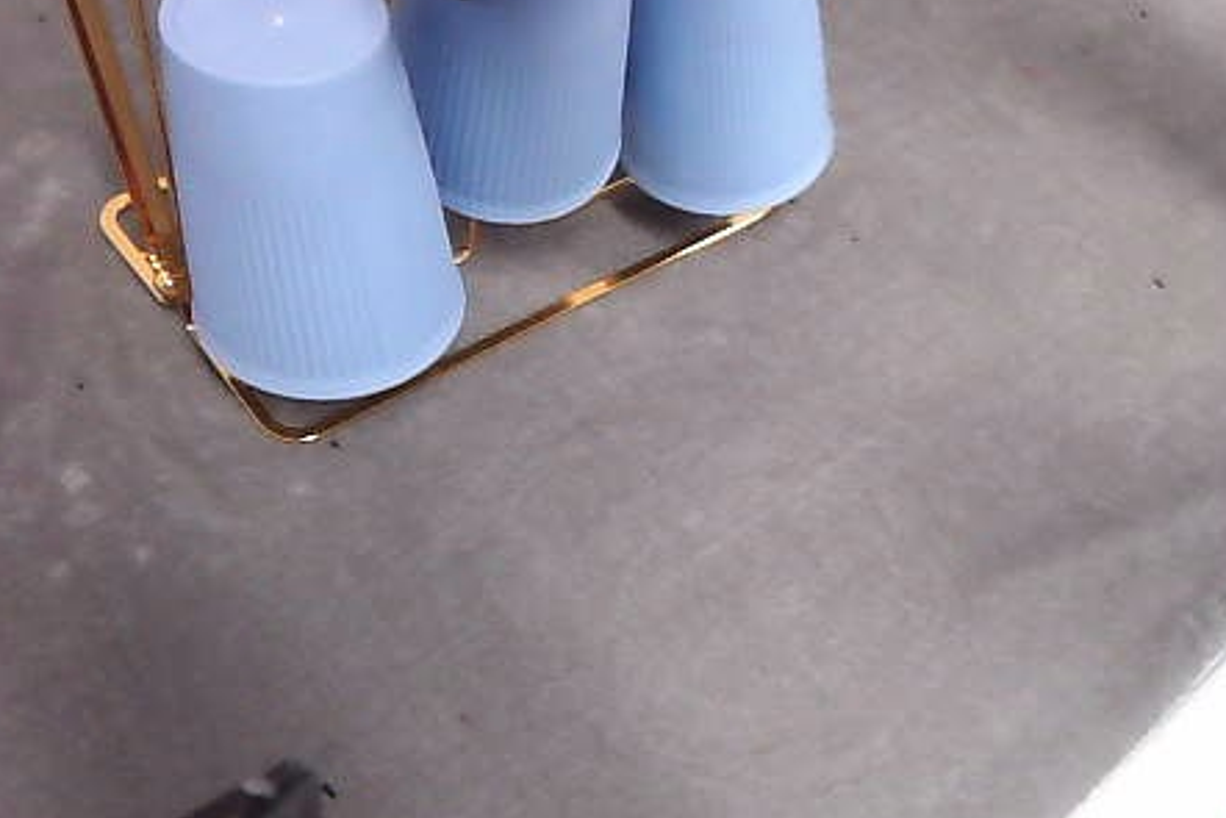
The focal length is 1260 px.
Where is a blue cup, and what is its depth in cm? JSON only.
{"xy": [317, 245], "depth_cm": 34.7}
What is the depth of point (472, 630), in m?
0.41
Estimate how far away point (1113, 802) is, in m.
0.42
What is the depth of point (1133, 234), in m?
0.57
